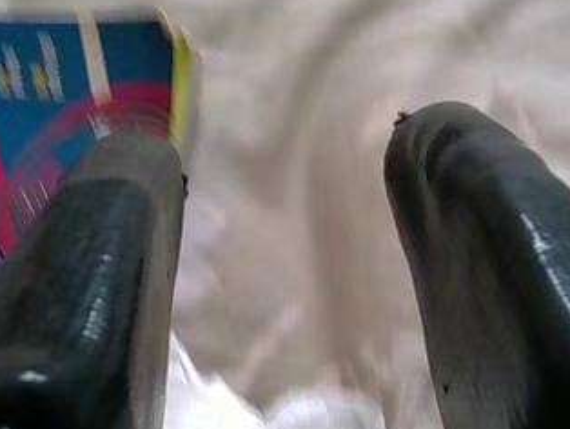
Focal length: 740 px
Check which of the surface at (x=569, y=104) and the surface at (x=385, y=419) is farther from the camera.
Answer:
surface at (x=569, y=104)
Check which of the surface at (x=71, y=73) and the surface at (x=207, y=2) is farther from the camera.
Answer:
surface at (x=207, y=2)
Check which of the surface at (x=363, y=131) and the surface at (x=558, y=242) is farther from the camera.
Answer:
surface at (x=363, y=131)
Range to the surface at (x=383, y=51), in inches? Roughly is fine. Leave out the unit.
Answer:
8
Distance of the surface at (x=207, y=2) relative to the surface at (x=385, y=419), in inches? Roughly is fine. Leave out the unit.
Answer:
5
